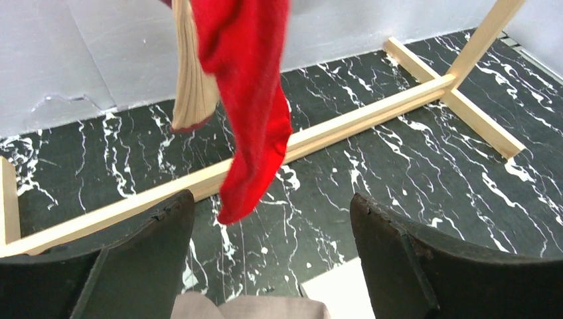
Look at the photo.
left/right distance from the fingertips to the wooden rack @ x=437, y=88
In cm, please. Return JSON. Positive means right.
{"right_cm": 23.7}

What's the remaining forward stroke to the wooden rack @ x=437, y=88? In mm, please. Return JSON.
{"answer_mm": 267}

